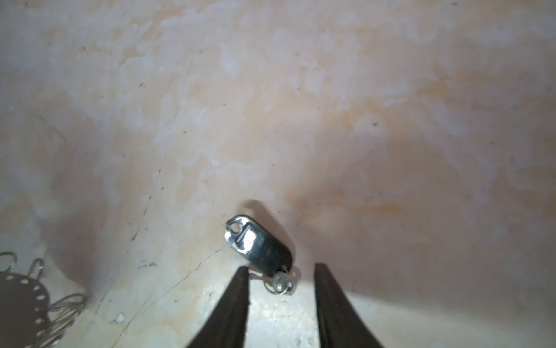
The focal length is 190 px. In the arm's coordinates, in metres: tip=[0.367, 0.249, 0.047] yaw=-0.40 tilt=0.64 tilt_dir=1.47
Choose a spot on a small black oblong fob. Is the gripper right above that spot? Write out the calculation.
Small black oblong fob: at (265, 251)
Spot straight below the gripper: (288, 263)
Offset right in the picture: about -0.014 m
Offset up in the picture: about 0.007 m
Picture right, in the arm's axes = (cos(yaw), sin(yaw)) = (cos(-0.40), sin(-0.40)) = (0.921, -0.389)
Picture up, in the arm's axes = (-sin(yaw), cos(yaw)) = (0.389, 0.921)
Move = offset right * picture right + offset up * picture up = -0.014 * (0.921, -0.389) + 0.007 * (0.389, 0.921) = (-0.010, 0.012) m
Goal = tip + move = (0.367, 0.249) + (-0.010, 0.012) = (0.357, 0.261) m
Length of the move = sqrt((-0.010)^2 + 0.012^2) = 0.016 m
Lined up (within 0.02 m)? 0.016 < 0.02, so yes
